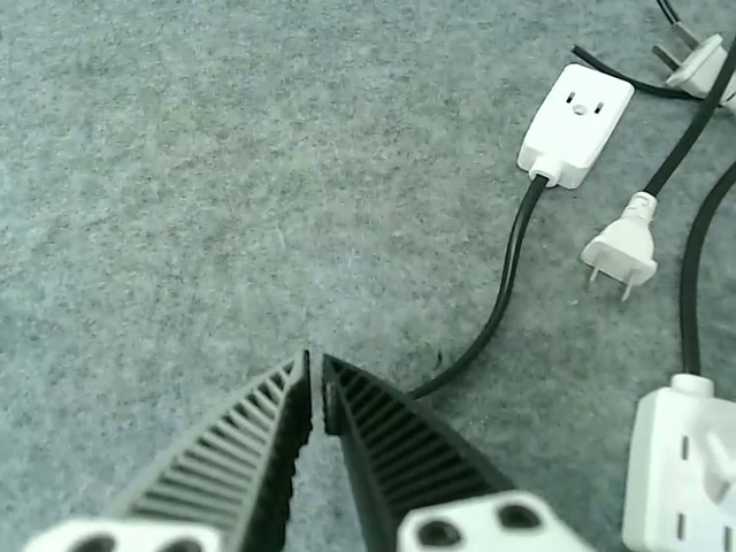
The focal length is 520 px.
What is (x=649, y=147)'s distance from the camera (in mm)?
225

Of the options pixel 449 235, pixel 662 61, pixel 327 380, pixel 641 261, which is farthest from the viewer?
pixel 662 61

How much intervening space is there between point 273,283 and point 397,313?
0.050 meters

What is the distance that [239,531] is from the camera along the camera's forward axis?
75 millimetres

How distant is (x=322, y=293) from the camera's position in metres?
0.201

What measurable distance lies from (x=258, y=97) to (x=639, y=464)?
0.217 m

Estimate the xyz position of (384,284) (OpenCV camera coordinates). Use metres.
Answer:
(0.007, 0.003, 0.202)

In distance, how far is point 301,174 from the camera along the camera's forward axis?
22.8 centimetres

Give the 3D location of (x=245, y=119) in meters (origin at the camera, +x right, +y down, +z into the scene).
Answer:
(-0.057, -0.074, 0.244)

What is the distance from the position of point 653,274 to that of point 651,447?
73mm

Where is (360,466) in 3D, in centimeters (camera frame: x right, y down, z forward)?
(-0.1, 3.5, 9.6)

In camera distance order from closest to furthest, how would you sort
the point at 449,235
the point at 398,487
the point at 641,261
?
the point at 398,487, the point at 641,261, the point at 449,235

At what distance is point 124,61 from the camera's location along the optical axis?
0.265m

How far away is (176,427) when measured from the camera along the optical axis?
0.182 m

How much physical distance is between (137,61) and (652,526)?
290 mm

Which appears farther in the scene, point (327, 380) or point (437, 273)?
point (437, 273)

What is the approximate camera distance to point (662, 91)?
23.5cm

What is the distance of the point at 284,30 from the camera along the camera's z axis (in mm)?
269

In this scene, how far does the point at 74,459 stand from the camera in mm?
179

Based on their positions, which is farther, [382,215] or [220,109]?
[220,109]

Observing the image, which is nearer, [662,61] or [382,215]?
[382,215]

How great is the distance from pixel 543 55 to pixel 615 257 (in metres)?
0.117

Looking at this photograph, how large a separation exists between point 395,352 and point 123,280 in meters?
0.112
